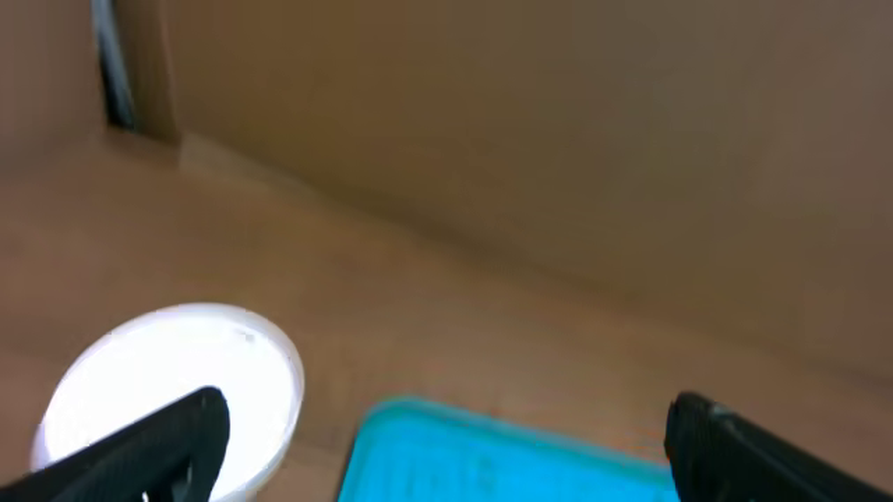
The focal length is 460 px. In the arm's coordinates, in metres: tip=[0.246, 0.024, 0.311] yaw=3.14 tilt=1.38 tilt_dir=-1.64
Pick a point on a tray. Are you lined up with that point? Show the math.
Tray: at (489, 467)
Spot straight below the gripper: below the picture
Offset right in the picture ≈ 0.140 m
Offset up in the picture ≈ 0.156 m
Picture right, in the arm's axes = (cos(yaw), sin(yaw)) = (cos(3.14), sin(3.14)) = (-1.000, 0.002)
Picture up, in the arm's axes = (-sin(yaw), cos(yaw)) = (-0.002, -1.000)
Move = offset right × picture right + offset up × picture up = 0.140 × (-1.000, 0.002) + 0.156 × (-0.002, -1.000) = (-0.140, -0.156) m
New position = tip + move = (0.246, 0.024) + (-0.140, -0.156) = (0.106, -0.132) m
Length of the move = √((-0.140)² + (-0.156)²) = 0.210 m
Lined up (within 0.02 m)? 0.210 ≥ 0.02, so no
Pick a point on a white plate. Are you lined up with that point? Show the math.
White plate: at (168, 384)
Spot straight below the gripper: below the picture
Offset right in the picture ≈ -0.154 m
Offset up in the picture ≈ 0.180 m
Picture right, in the arm's axes = (cos(yaw), sin(yaw)) = (cos(3.14), sin(3.14)) = (-1.000, 0.002)
Picture up, in the arm's axes = (-sin(yaw), cos(yaw)) = (-0.002, -1.000)
Move = offset right × picture right + offset up × picture up = -0.154 × (-1.000, 0.002) + 0.180 × (-0.002, -1.000) = (0.154, -0.180) m
New position = tip + move = (0.246, 0.024) + (0.154, -0.180) = (0.400, -0.156) m
Length of the move = √(0.154² + (-0.180)²) = 0.237 m
Lined up (within 0.02 m)? 0.237 ≥ 0.02, so no
